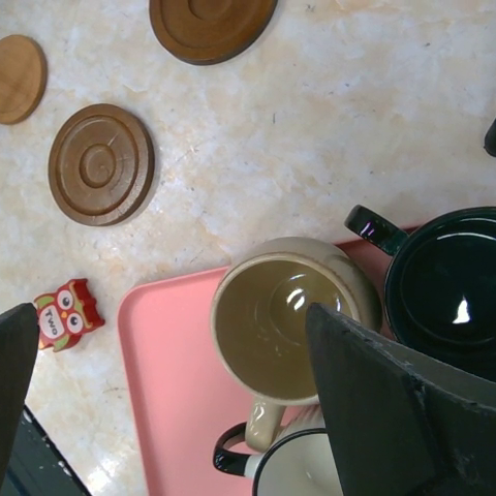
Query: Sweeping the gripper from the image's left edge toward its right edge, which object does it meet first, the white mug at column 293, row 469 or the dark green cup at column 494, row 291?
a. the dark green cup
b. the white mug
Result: b.
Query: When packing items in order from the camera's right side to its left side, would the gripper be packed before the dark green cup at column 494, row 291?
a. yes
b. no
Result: b.
